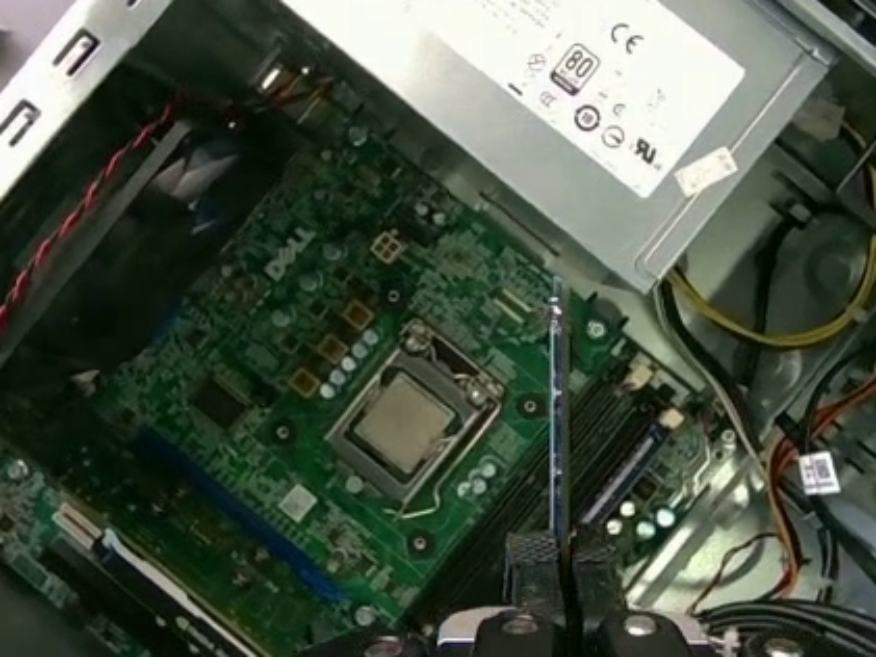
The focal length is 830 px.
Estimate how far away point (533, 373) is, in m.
0.352
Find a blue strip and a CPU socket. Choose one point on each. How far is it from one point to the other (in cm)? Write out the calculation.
Blue strip: pixel (148, 443), depth ≈ 34.4 cm
CPU socket: pixel (429, 398), depth ≈ 34.4 cm
Offset across the image ≈ 11.9 cm
Depth offset = 34.4 − 34.4 = 0.0 cm
Distance = √(offset across the image² + depth offset²) = √(11.9² + 0.0²) = 11.9 cm
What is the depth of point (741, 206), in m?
0.364
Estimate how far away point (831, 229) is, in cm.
36.3
